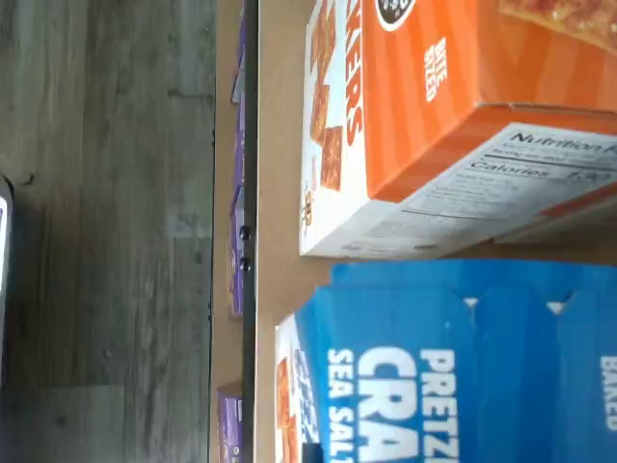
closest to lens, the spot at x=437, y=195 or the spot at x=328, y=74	The spot at x=437, y=195
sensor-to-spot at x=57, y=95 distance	1019 mm
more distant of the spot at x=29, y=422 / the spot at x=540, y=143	The spot at x=29, y=422
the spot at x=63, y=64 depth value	1031 mm
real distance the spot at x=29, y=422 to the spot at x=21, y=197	364 mm
